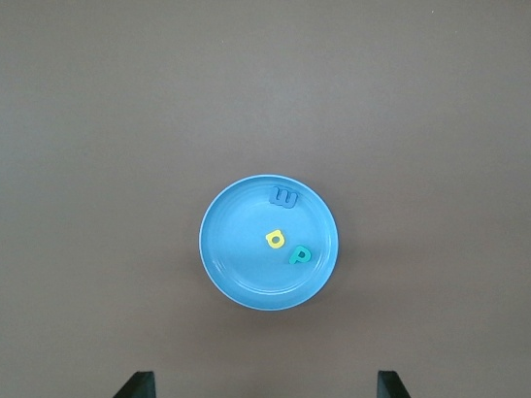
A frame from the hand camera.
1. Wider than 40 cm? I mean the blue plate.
No.
